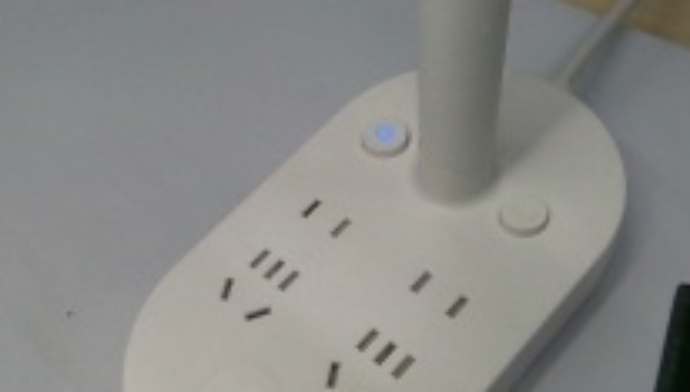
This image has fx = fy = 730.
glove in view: no
small lit button position in the image: (383, 139)
range to pixel (614, 376): 227 mm
lens-to-pixel (396, 212) distance: 233 mm
